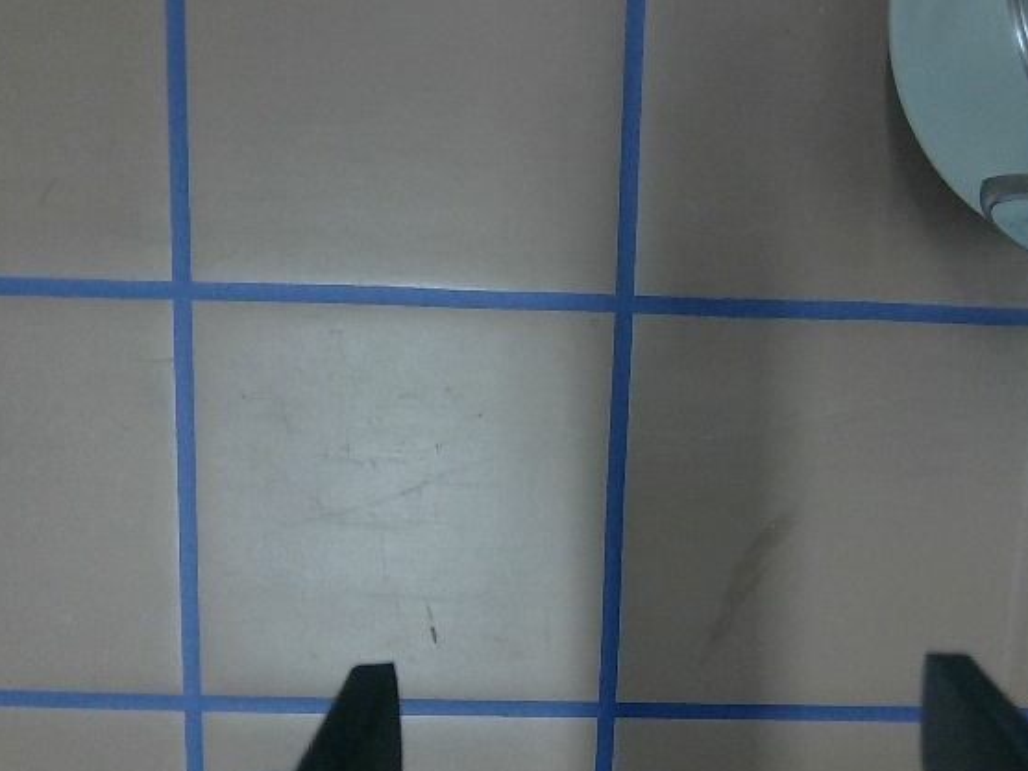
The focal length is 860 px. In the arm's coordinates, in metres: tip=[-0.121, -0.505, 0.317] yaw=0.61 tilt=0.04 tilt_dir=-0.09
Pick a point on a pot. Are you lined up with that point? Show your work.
Pot: at (953, 130)
Where the gripper would land: (593, 401)
Offset right in the picture ≈ 0.167 m
Offset up in the picture ≈ 0.137 m
Picture right, in the arm's axes = (cos(yaw), sin(yaw)) = (cos(0.61), sin(0.61)) = (0.820, 0.573)
Picture up, in the arm's axes = (-sin(yaw), cos(yaw)) = (-0.573, 0.820)
Move = offset right * picture right + offset up * picture up = 0.167 * (0.820, 0.573) + 0.137 * (-0.573, 0.820) = (0.058, 0.208) m
Goal = tip + move = (-0.121, -0.505) + (0.058, 0.208) = (-0.063, -0.297) m
Length of the move = sqrt(0.058^2 + 0.208^2) = 0.216 m
Lined up (within 0.02 m)? 0.216 >= 0.02, so no
